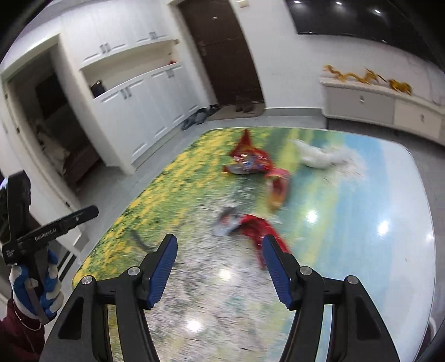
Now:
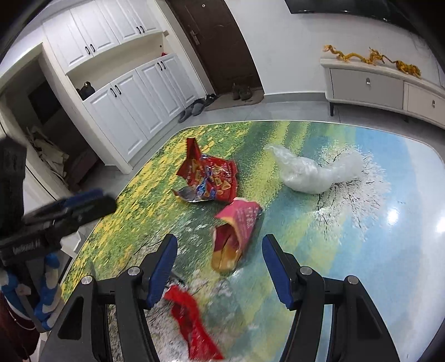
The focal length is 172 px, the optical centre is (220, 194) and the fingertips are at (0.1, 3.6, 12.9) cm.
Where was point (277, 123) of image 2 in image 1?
[292, 129]
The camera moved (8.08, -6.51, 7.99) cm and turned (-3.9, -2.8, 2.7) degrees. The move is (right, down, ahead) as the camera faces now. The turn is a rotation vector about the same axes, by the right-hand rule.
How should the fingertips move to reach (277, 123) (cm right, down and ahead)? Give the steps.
In image 1: (292, 129)
Lens distortion: too large to triangulate
Depth ~ 26.5 cm
Right of the camera ~ 9.9 cm
Down from the camera ~ -12.1 cm
Offset = (right, down, depth) - fingertips = (9.9, -12.1, 26.5) - (0.1, 3.6, 12.9) = (9.8, -15.7, 13.6) cm
Between the fingers? no
